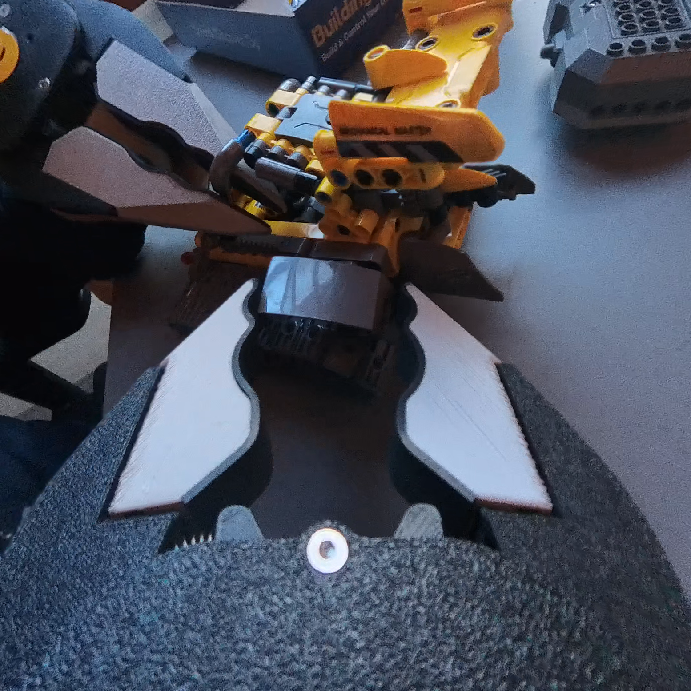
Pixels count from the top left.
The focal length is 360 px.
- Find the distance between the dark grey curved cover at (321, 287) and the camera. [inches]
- 4.8 in
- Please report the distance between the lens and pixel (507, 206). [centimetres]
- 18.7 cm
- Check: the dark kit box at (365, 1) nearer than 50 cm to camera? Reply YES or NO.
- YES
